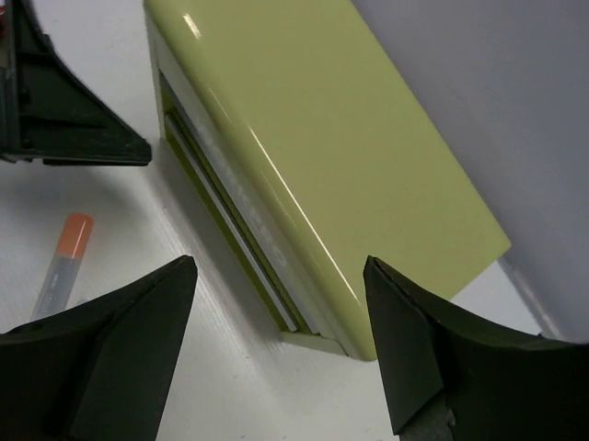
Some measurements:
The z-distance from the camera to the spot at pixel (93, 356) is 0.08 meters.
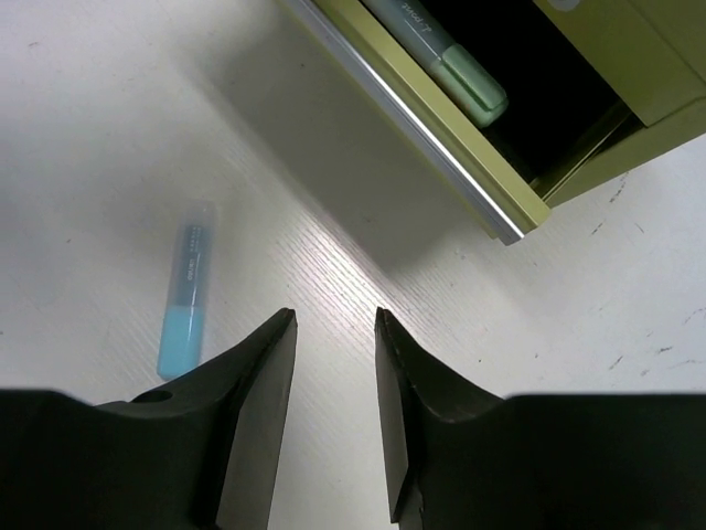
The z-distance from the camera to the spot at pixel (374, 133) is 0.32 meters.
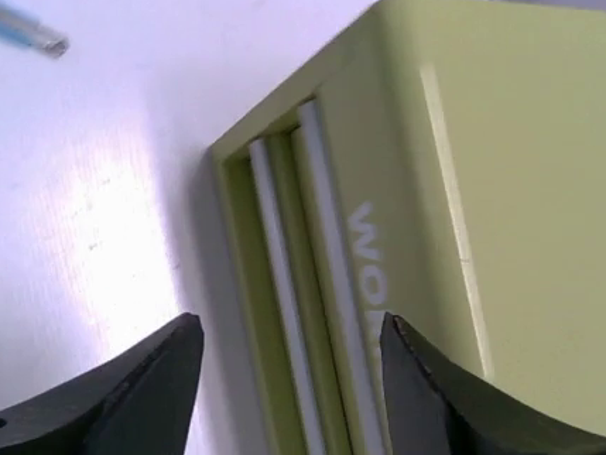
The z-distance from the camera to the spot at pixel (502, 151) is 0.22 meters.
